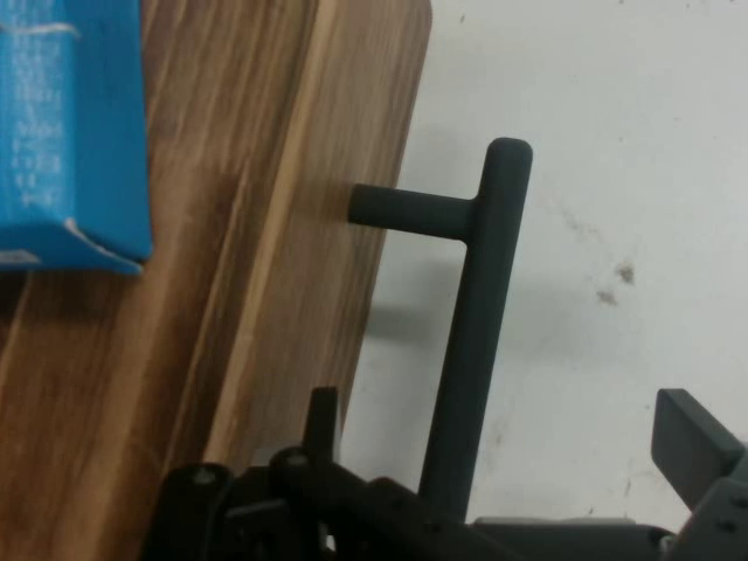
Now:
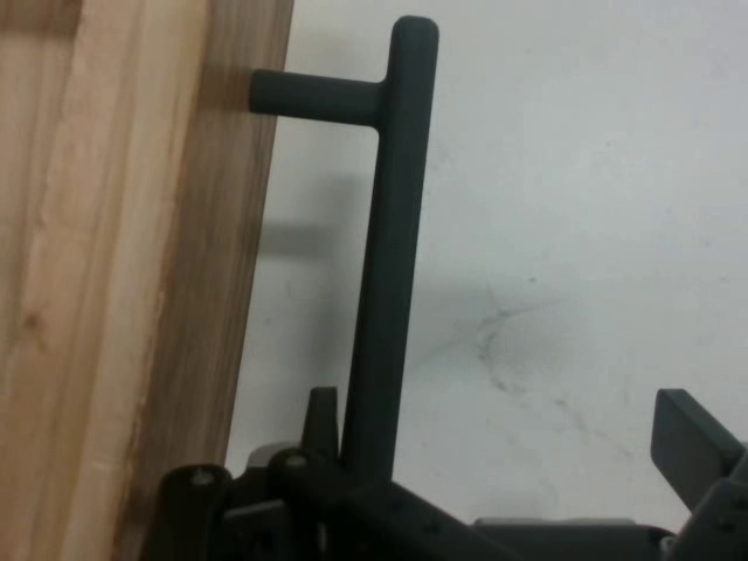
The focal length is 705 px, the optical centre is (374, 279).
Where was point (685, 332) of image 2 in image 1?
out of view
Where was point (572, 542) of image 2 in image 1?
on the gripper
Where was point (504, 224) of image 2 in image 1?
out of view
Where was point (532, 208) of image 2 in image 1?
out of view
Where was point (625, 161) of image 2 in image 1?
out of view
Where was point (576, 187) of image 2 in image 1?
out of view
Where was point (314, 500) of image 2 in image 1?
on the gripper
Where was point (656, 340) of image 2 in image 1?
out of view
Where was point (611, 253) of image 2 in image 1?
out of view
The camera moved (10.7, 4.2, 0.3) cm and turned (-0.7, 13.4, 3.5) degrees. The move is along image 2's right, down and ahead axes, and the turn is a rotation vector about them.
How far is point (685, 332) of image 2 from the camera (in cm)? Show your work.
Same point in image 1: out of view, so can't triangulate
Depth ~ 28.0 cm
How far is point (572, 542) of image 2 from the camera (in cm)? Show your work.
Same point in image 1: it moves with the camera, so can't triangulate
Depth ~ 10.8 cm
